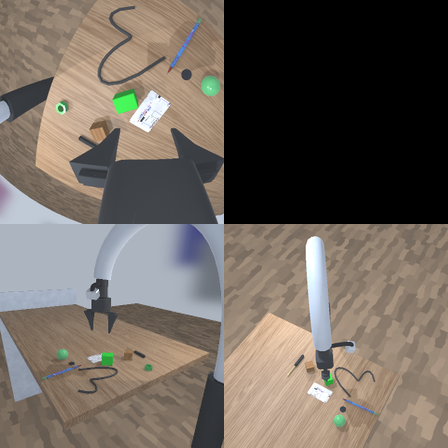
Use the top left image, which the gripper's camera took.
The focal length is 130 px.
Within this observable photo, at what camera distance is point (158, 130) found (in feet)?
0.915

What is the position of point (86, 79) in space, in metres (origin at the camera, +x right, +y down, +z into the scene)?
(-0.054, -0.068, 0.260)

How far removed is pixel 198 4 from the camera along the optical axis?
67.4 centimetres

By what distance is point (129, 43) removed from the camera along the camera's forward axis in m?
0.217

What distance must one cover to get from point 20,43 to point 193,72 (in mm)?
1724

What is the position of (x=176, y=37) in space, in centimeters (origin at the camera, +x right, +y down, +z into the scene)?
(11.9, -14.7, 19.5)

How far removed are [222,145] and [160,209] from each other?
1.266 ft

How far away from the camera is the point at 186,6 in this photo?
16.2cm

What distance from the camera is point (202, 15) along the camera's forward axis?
71.3 cm

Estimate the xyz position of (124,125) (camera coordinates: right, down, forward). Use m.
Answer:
(0.028, 0.030, 0.287)

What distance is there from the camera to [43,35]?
104.5 cm

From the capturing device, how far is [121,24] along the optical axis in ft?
0.672

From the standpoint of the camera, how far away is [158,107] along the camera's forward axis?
257 millimetres

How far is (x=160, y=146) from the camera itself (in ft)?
0.971

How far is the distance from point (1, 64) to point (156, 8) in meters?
2.052

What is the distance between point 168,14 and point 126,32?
0.093 m
